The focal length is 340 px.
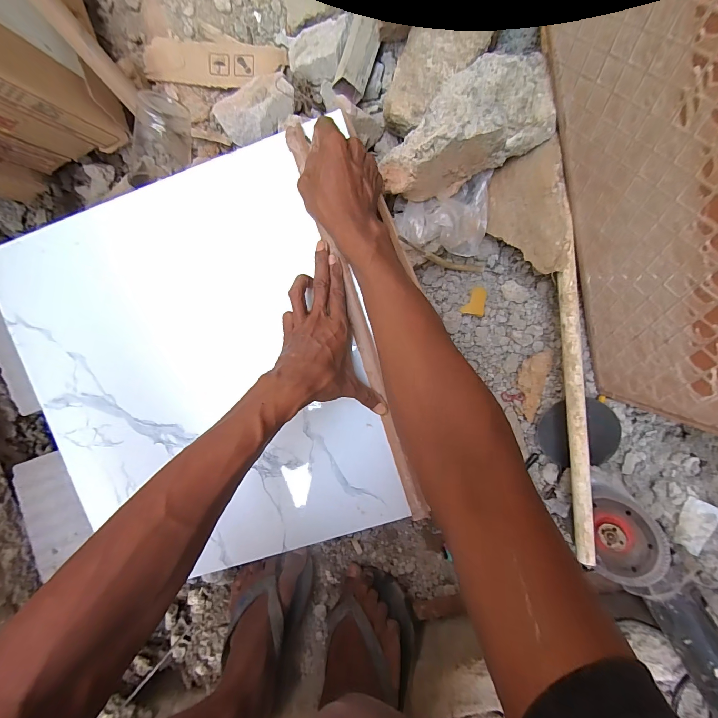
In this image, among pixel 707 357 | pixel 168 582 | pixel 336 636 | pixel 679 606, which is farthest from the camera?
pixel 336 636

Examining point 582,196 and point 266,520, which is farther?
point 266,520

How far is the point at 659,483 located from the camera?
0.44 metres

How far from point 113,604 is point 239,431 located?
12.4 cm

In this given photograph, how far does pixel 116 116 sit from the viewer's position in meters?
0.45

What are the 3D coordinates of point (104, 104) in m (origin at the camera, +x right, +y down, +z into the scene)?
(-0.331, -0.331, 0.438)

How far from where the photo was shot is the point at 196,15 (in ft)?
1.62

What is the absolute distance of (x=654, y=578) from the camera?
0.37 metres

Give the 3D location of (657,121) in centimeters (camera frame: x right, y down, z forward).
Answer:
(25.4, -20.2, 28.6)

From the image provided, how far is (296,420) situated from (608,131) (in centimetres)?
45.1

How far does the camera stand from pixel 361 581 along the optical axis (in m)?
0.49

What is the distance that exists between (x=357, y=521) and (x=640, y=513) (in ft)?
1.09

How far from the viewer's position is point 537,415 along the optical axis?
18.85 inches

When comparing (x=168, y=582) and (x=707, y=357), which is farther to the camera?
(x=707, y=357)

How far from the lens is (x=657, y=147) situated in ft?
0.96

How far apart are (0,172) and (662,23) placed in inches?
28.62

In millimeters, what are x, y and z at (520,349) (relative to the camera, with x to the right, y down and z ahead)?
(235, -14, 487)

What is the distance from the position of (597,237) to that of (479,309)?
6.32 inches

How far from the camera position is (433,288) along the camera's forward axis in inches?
20.37

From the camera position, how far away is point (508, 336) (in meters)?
0.49

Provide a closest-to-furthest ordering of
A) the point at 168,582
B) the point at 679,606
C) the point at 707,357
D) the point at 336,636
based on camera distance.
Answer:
the point at 168,582, the point at 707,357, the point at 679,606, the point at 336,636

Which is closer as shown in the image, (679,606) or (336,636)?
(679,606)

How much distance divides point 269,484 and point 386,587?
0.24m
